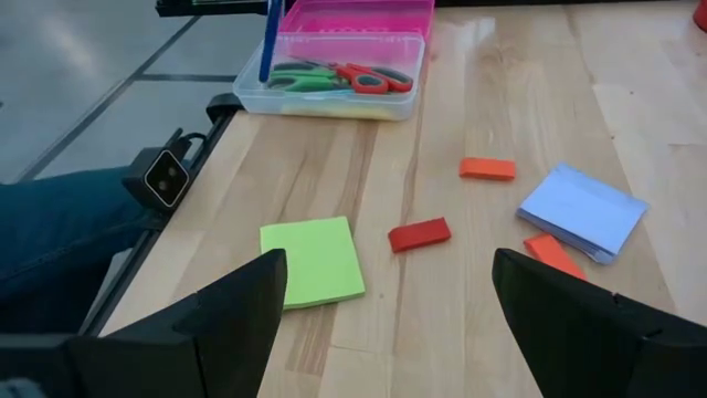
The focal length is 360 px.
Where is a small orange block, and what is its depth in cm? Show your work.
Location: (489, 169)
Edges: (459, 167), (514, 171)
Size in the image = √((514 − 459)² + (171 − 167)²) = 55 px
Actual size ≈ 5.0 cm
Distance from the camera = focal length × actual size ÷ size in the image = 360 × 5.0 ÷ 55 = 32.7 cm
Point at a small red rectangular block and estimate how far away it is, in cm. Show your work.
Location: (415, 236)
Edges: (389, 241), (447, 227)
Size in the image = √((447 − 389)² + (241 − 227)²) = 60 px
Actual size ≈ 5.0 cm
Distance from the camera = focal length × actual size ÷ size in the image = 360 × 5.0 ÷ 60 = 30.0 cm
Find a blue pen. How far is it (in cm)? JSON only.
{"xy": [263, 75], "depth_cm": 43.5}
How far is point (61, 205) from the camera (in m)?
0.648
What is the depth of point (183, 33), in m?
2.500
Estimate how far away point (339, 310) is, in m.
0.271
